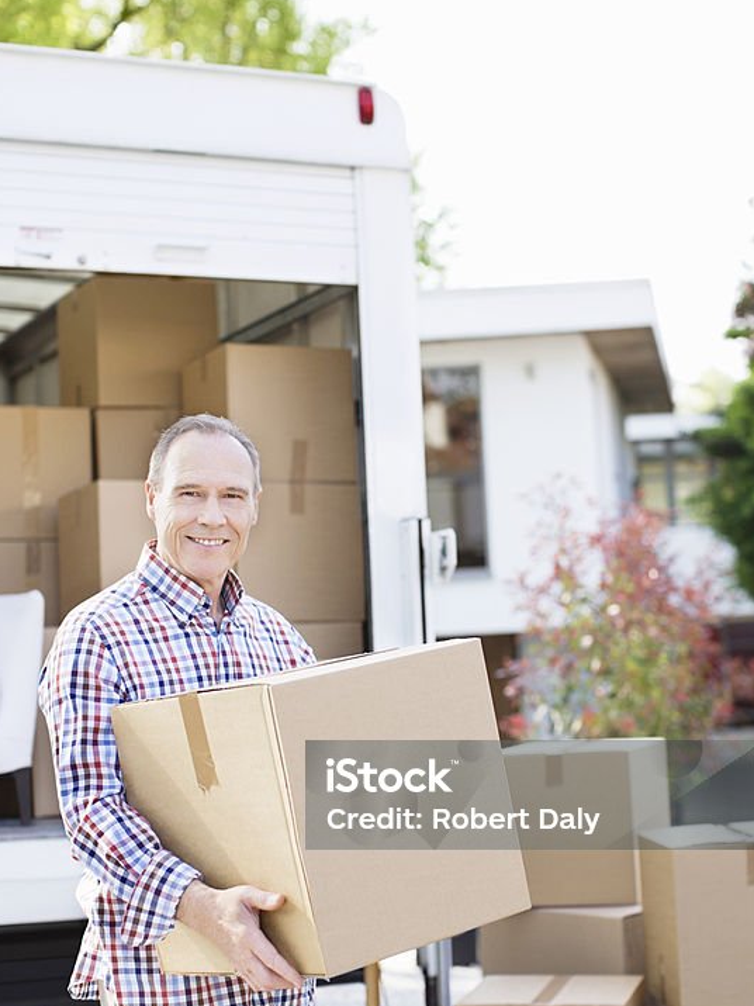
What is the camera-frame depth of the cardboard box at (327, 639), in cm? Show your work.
Edges: (297, 629), (363, 629)
True size across the line of sight ≈ 19.4 cm
Apparent size = 363 − 297 = 66 px
Focal length ≈ 1610 px
Depth = focal length × true size / apparent size = 1610 × 19.4 / 66 = 473.2 cm
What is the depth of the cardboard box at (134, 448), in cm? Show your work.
Edges: (92, 417), (177, 417)
True size across the line of sight ≈ 28.9 cm
Apparent size = 177 − 92 = 85 px
Depth = focal length × true size / apparent size = 1610 × 28.9 / 85 = 547.4 cm
